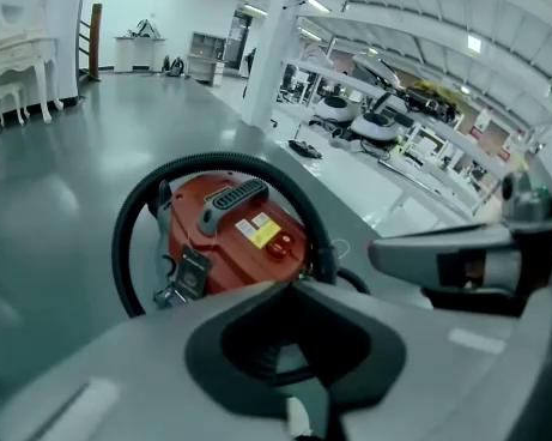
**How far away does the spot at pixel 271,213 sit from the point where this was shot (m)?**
The spot at pixel 271,213 sits about 0.332 meters away.

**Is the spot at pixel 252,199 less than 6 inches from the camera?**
nope

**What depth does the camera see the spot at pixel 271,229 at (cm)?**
Estimated at 30.8 centimeters.

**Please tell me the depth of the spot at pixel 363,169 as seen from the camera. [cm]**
Estimated at 211.7 centimeters.

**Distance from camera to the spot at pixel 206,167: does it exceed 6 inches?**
yep

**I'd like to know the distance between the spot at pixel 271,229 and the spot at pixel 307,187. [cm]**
Close to 93.5 centimeters.

